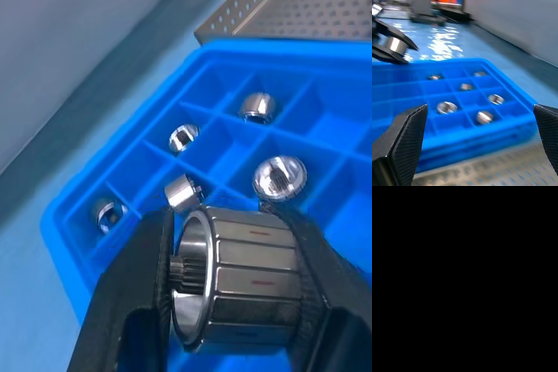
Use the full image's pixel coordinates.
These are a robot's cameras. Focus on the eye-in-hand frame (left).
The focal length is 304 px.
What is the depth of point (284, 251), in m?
0.071
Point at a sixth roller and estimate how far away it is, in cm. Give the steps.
Position in the image: (234, 280)
Opposite edges: (233, 351), (237, 211)
Size in the image = sqrt((237 - 233)**2 + (351 - 211)**2) = 140 px
Actual size ~ 3.3 cm
Distance = focal length * actual size / size in the image = 304 * 3.3 / 140 = 7.2 cm
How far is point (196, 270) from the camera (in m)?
0.080
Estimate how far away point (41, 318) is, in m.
0.290
